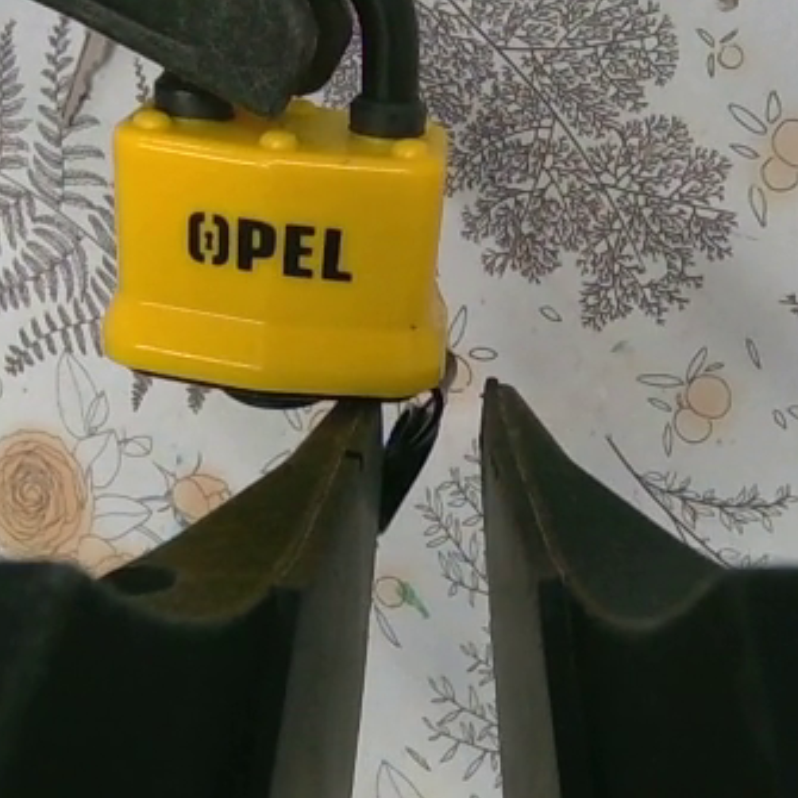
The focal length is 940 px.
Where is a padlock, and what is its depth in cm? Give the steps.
Position in the image: (277, 239)
Opposite edges: (116, 149), (447, 155)
Apparent span = √((447 − 116)² + (155 − 149)²) = 331 px
True span ≈ 4.2 cm
Depth = focal length × true span ÷ apparent span = 940 × 4.2 ÷ 331 = 11.9 cm
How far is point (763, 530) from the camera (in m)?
0.209
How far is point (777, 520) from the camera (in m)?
0.208
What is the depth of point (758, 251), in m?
0.209
